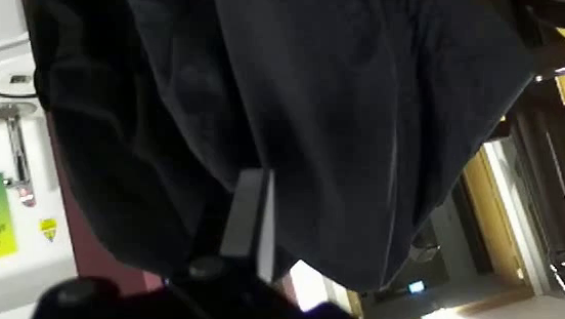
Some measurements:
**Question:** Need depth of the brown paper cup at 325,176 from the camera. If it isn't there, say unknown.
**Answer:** unknown

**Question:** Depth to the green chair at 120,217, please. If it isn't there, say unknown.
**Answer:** unknown

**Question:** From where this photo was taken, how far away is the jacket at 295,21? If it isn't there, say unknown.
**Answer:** I'd estimate 270 mm.

